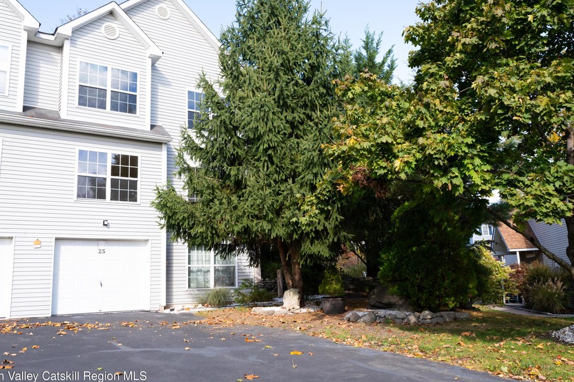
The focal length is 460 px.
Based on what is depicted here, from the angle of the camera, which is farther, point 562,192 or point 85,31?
point 85,31

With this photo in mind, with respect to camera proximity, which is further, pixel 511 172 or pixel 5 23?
pixel 5 23

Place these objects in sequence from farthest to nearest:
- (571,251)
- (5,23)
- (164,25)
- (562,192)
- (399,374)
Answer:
(164,25) > (5,23) > (571,251) > (562,192) > (399,374)

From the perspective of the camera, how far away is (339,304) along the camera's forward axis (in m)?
13.5

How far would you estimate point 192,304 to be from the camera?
17.3 m

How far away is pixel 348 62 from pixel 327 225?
5.54 metres

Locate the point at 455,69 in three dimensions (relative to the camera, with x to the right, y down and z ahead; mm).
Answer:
(3599, -2599, 9806)

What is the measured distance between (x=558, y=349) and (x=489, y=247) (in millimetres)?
9861

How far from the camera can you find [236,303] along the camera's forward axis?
58.1 ft

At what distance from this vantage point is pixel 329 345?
9.05 m

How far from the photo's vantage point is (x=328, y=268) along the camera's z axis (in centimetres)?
1419

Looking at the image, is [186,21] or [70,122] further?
[186,21]

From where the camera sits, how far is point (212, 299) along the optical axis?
55.6ft

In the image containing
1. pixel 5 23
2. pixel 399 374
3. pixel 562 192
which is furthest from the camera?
pixel 5 23

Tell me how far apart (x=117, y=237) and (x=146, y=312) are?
2.74m

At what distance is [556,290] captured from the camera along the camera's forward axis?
16.5 metres

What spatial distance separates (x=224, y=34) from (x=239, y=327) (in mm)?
9382

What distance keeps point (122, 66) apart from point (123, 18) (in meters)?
1.88

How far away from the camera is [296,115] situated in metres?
13.4

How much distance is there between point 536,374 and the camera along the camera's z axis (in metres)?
6.61

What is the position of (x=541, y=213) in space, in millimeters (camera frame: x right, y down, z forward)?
(4245, 368, 7710)

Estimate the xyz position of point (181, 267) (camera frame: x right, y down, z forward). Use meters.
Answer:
(-3.99, 2.88, 17.30)

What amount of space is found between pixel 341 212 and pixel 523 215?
5.60 meters
